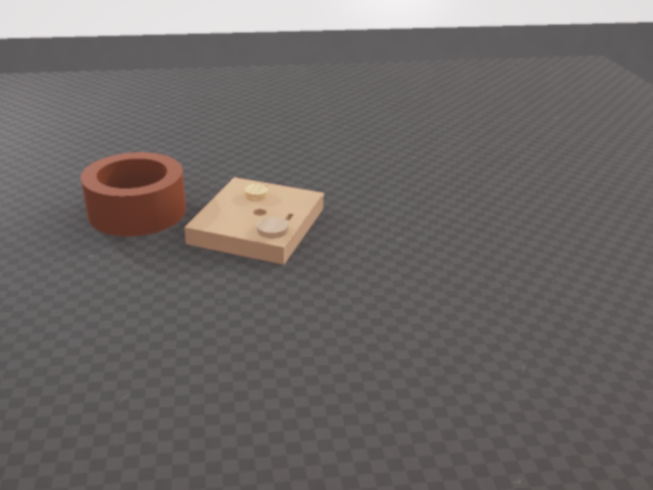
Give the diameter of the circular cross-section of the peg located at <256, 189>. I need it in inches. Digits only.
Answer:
1.0
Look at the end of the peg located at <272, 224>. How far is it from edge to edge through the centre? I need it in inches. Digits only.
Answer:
1.3
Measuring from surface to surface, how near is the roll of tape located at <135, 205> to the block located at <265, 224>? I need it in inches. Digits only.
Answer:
1.2
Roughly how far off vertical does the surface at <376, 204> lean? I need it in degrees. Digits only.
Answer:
90
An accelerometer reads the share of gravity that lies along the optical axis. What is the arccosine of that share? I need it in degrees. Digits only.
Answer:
59
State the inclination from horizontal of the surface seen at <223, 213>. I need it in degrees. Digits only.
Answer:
0
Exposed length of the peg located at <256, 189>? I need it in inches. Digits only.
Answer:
0.4
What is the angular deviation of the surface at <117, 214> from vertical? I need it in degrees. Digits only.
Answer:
0
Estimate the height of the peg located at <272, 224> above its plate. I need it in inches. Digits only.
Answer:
0.3
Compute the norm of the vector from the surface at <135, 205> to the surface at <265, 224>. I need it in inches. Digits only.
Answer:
5.4
